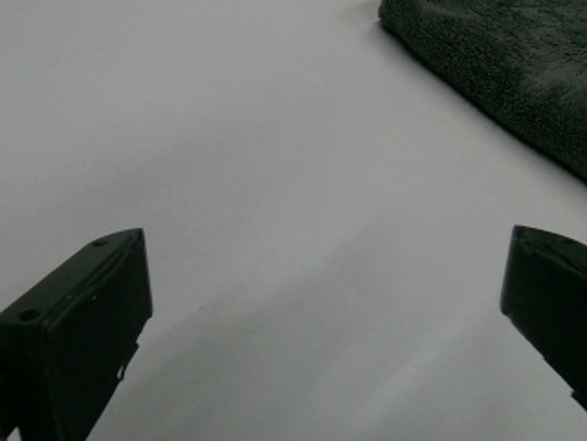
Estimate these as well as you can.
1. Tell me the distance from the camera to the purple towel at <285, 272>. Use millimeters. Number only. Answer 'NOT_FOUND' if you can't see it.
NOT_FOUND
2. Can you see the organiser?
No.
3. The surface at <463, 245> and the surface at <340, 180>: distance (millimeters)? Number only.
55
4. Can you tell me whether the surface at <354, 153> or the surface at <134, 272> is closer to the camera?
surface at <134, 272>
